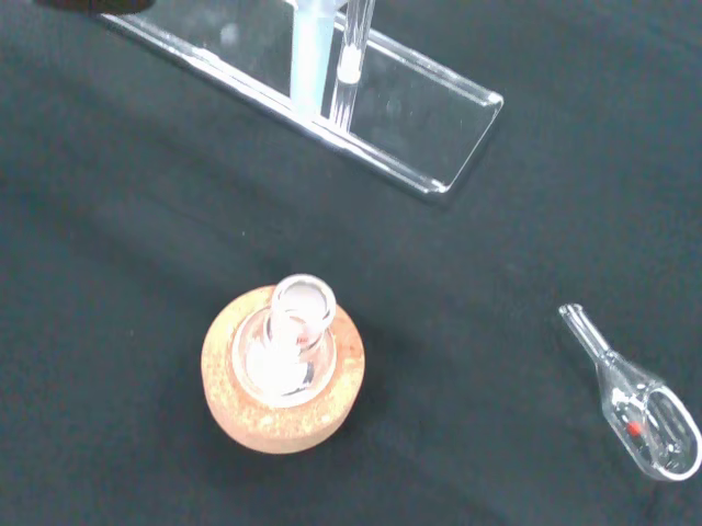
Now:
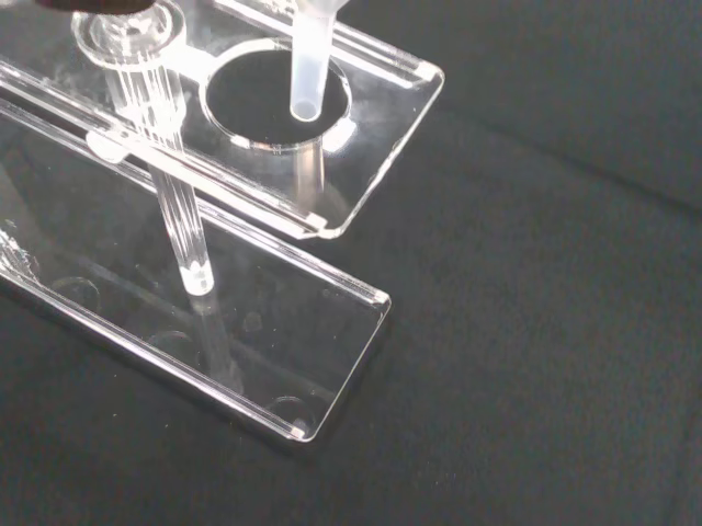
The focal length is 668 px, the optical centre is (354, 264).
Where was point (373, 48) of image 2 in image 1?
out of view
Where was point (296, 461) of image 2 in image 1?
[433, 207]
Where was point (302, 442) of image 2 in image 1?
[437, 194]
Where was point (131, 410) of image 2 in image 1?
[299, 159]
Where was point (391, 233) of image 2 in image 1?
[499, 56]
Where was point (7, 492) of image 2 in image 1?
[208, 205]
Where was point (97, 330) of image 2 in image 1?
[266, 101]
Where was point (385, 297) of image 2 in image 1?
[498, 99]
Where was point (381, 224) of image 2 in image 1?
[490, 48]
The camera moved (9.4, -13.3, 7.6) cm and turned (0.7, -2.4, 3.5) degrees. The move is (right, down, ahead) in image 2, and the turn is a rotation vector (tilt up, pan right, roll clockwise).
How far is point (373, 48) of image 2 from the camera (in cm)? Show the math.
In image 1: out of view, so can't triangulate
Depth by eye ≈ 22.8 cm
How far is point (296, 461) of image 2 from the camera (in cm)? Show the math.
In image 1: (433, 207)
Lens distortion: small
Corrected for the turn = (433, 207) rotated by (-0.7, 2.4, -3.5) degrees = (458, 209)
Disparity in y = 209 − 461 = -252 px
Pixels from centre = 209 − 264 = -55 px
Depth = (focal length × move down − pixels from centre × move ahead) ÷ disparity = (668 × (-13.3) − (-55) × 7.6) ÷ (-252) = (-8884.4 − (-418)) ÷ (-252) = -8466.4 ÷ (-252) = 33.6 cm
